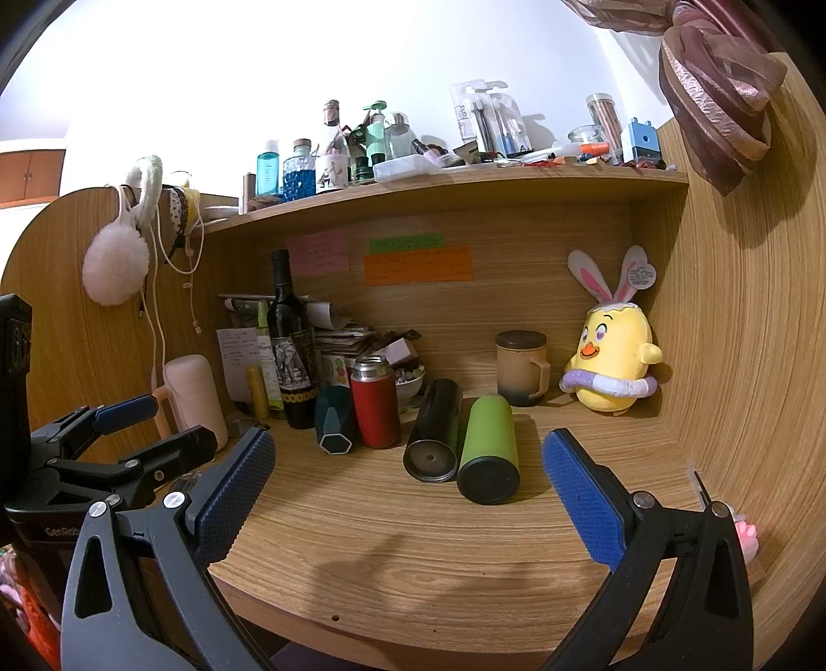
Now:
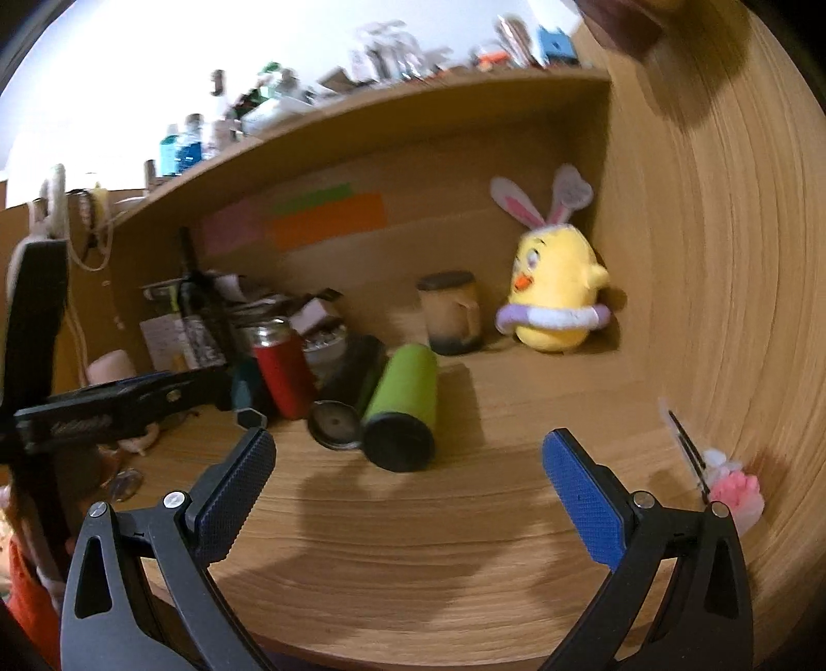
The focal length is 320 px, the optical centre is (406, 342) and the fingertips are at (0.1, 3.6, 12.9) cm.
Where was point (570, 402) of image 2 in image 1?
[615, 457]
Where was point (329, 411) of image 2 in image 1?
[426, 448]
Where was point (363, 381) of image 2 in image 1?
[449, 422]
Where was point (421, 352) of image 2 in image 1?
[501, 402]
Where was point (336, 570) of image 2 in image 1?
[435, 581]
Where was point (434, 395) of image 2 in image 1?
[515, 442]
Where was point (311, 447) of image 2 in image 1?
[398, 476]
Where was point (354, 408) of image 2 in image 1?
[450, 447]
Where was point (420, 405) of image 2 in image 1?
[508, 451]
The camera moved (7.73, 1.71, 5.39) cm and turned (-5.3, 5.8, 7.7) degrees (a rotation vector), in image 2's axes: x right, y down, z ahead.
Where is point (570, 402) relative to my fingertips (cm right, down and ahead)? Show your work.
Same point in image 1: (615, 457)
Lens distortion: too large to triangulate
Depth by eye: about 31.4 cm
Right of the camera: about 18.0 cm
Down from the camera: about 6.5 cm
From the fingertips = (right, down, depth) - fingertips = (18.0, 6.5, 31.4) - (0.1, 3.6, 12.9) = (17.9, 2.9, 18.5) cm
Between the fingers? no
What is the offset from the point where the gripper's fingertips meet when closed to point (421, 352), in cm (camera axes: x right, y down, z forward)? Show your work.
Same point in image 1: (501, 402)
Lens distortion: too large to triangulate
Depth by eye: about 38.8 cm
Right of the camera: about 1.7 cm
Down from the camera: about 1.1 cm
From the fingertips = (right, down, depth) - fingertips = (1.7, 1.1, 38.8) - (0.1, 3.6, 12.9) = (1.6, -2.5, 25.9) cm
Between the fingers? no
